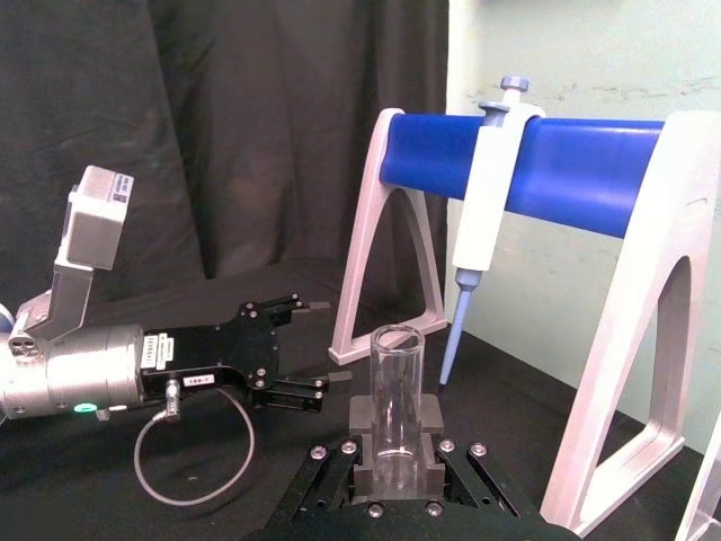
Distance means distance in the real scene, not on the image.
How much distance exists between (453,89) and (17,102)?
2.294 ft

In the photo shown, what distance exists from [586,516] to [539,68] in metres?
0.64

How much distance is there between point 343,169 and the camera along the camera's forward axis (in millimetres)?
825

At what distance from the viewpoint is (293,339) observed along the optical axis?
567mm

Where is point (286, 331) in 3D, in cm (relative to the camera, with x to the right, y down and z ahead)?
(-9.6, 8.0, 58.4)

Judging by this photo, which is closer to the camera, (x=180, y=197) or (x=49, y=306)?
(x=49, y=306)

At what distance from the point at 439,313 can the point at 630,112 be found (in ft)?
1.27

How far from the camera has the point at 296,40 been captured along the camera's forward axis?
0.72 m

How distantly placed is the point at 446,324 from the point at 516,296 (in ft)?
1.04

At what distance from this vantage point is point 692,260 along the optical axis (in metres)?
0.27

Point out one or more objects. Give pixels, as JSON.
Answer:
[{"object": "test tube", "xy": [394, 377]}]

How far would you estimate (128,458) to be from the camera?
388 millimetres

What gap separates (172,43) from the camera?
24.80 inches

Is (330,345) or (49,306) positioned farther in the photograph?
(330,345)

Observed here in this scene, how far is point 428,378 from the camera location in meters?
0.50

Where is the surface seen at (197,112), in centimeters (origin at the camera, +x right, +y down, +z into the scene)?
(-25.1, -24.6, 68.1)

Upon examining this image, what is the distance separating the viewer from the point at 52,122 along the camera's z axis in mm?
583

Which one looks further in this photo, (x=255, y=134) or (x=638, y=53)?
(x=255, y=134)
